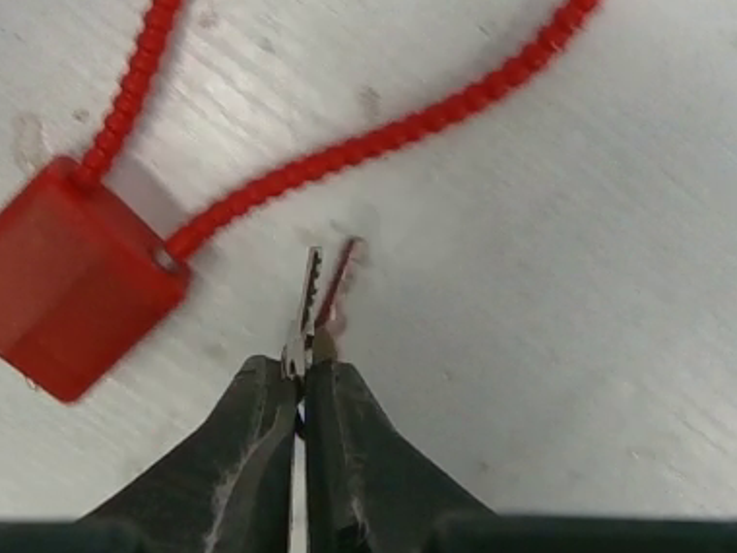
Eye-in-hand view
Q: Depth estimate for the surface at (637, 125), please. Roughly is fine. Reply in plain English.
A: The distance from the camera to the surface at (637, 125) is 14 centimeters.
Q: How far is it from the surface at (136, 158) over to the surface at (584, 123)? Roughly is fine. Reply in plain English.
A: The surface at (136, 158) and the surface at (584, 123) are 8 centimeters apart.
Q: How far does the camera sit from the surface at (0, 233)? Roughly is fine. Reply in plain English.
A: The surface at (0, 233) has a depth from the camera of 14 centimeters.
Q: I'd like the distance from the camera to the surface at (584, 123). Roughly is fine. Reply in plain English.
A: The depth of the surface at (584, 123) is 14 centimeters.
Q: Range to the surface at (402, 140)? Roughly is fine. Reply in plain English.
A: From the lens, the surface at (402, 140) is about 14 centimeters away.
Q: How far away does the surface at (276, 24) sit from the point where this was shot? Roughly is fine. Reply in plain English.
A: The z-distance from the camera to the surface at (276, 24) is 14 centimeters.
